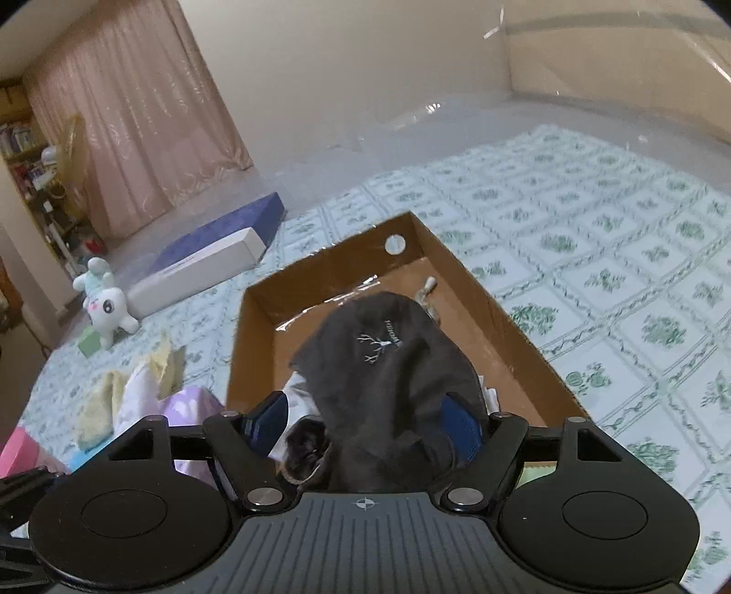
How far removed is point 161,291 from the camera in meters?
0.61

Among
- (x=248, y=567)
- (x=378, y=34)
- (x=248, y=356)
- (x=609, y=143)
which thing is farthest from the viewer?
(x=378, y=34)

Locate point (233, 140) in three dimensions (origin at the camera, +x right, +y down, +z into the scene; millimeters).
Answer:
(-790, -1048, 1749)

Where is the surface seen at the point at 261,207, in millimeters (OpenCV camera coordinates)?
(-224, -233, 685)

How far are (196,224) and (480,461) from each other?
127.7cm

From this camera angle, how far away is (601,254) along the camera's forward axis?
12.52 inches

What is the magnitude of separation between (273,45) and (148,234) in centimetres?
116.3

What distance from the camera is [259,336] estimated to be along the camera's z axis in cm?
35.8

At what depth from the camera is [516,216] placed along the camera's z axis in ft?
1.38

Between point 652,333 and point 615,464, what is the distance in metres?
0.25

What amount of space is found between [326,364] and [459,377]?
86 mm

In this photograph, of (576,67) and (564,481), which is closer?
(564,481)

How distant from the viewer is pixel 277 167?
4.201ft

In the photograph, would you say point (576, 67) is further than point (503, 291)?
Yes

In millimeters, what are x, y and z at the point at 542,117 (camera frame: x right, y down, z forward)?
(515, -575, 769)

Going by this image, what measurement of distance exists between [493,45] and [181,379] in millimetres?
1673

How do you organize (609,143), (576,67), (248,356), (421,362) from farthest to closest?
(576,67) → (609,143) → (248,356) → (421,362)

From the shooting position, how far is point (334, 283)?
0.40m

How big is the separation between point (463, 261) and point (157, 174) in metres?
2.17

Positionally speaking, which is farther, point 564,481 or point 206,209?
point 206,209

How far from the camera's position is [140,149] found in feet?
5.39

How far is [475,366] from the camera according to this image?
0.27 m

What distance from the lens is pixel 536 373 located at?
191 mm
